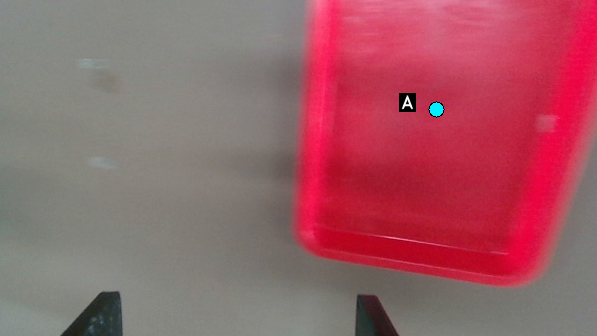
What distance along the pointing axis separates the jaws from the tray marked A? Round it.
0.26 meters
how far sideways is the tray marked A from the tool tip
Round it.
right by 0.19 meters
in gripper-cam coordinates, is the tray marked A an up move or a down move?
up
